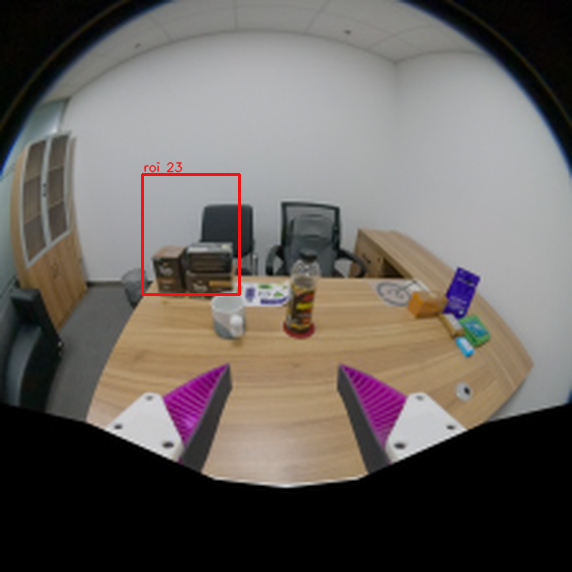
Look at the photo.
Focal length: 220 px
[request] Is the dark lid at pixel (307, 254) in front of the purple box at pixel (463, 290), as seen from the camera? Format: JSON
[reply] {"result": true}
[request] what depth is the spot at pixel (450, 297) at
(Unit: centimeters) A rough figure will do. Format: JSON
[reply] {"result_cm": 70}
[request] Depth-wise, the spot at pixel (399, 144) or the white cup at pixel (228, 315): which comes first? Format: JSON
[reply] {"result": "white cup at pixel (228, 315)"}
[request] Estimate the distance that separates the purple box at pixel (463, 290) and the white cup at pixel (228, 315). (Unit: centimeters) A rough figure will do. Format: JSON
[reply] {"result_cm": 85}
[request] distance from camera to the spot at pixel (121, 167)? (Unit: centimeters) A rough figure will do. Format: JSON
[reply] {"result_cm": 132}
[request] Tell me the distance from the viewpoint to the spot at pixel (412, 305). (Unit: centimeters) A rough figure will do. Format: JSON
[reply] {"result_cm": 72}
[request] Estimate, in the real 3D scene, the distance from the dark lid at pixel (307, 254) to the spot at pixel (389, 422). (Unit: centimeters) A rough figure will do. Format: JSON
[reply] {"result_cm": 44}
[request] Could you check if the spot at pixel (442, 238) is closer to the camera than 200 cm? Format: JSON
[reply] {"result": true}
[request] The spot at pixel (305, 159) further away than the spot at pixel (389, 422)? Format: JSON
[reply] {"result": true}
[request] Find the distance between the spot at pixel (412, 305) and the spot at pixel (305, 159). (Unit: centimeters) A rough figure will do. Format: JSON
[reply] {"result_cm": 143}
